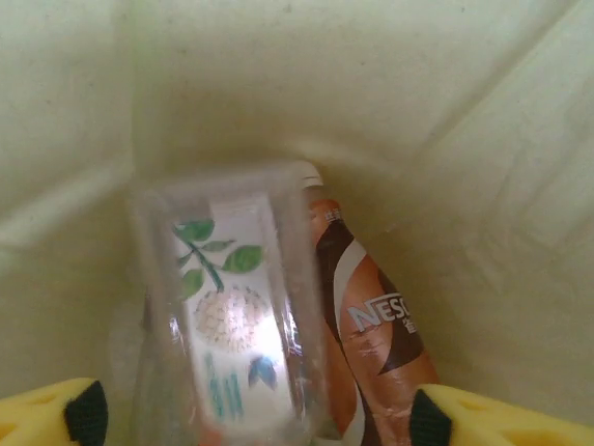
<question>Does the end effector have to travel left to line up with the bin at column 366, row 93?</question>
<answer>no</answer>
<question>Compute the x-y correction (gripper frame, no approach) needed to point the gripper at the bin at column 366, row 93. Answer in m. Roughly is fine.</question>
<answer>It's 0.04 m right and 0.06 m up in the gripper's frame.</answer>
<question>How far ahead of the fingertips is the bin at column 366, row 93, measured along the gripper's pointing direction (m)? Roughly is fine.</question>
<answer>It's 0.09 m.</answer>
